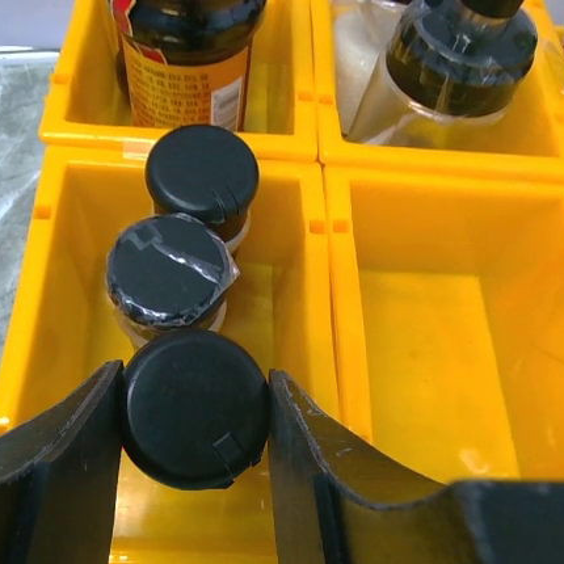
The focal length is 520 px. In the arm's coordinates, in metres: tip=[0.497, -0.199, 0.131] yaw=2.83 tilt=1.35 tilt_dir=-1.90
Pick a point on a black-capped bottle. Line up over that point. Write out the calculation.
Black-capped bottle: at (193, 402)
Going straight down, the gripper lands at: (200, 379)
Offset right in the image: about -0.002 m
Offset up in the image: about -0.012 m
Image right, in the arm's axes = (cos(yaw), sin(yaw)) = (cos(2.83), sin(2.83)) = (-0.952, 0.307)
Image up, in the arm's axes = (-sin(yaw), cos(yaw)) = (-0.307, -0.952)
Move = offset right * image right + offset up * image up = -0.002 * (-0.952, 0.307) + (-0.012) * (-0.307, -0.952) = (0.006, 0.011) m
Goal = tip + move = (0.497, -0.199) + (0.006, 0.011) = (0.503, -0.188) m
Distance to move = sqrt(0.006^2 + 0.011^2) = 0.013 m
Already lined up (within 0.02 m)? 0.013 < 0.02, so yes
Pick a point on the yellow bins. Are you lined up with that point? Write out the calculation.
Yellow bins: at (458, 328)
Going straight down, the gripper lands at: (200, 379)
Offset right in the image: about 0.143 m
Offset up in the image: about 0.071 m
Image right, in the arm's axes = (cos(yaw), sin(yaw)) = (cos(2.83), sin(2.83)) = (-0.952, 0.307)
Image up, in the arm's axes = (-sin(yaw), cos(yaw)) = (-0.307, -0.952)
Move = offset right * image right + offset up * image up = 0.143 * (-0.952, 0.307) + 0.071 * (-0.307, -0.952) = (-0.158, -0.024) m
Goal = tip + move = (0.497, -0.199) + (-0.158, -0.024) = (0.339, -0.223) m
Distance to move = sqrt((-0.158)^2 + (-0.024)^2) = 0.160 m
Lined up (within 0.02 m)? 0.160 >= 0.02, so no
